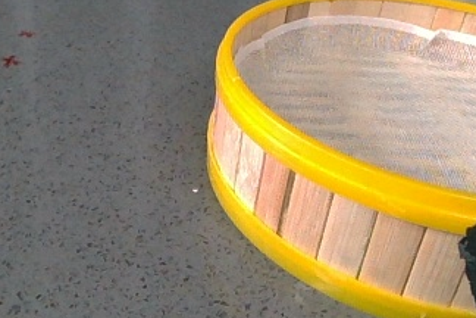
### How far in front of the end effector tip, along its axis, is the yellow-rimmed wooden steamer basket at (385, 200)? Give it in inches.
About 3.7 inches along the axis.

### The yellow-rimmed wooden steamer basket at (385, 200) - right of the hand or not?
yep

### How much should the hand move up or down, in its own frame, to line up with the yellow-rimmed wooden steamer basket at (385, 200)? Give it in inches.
It's 2.5 inches down.

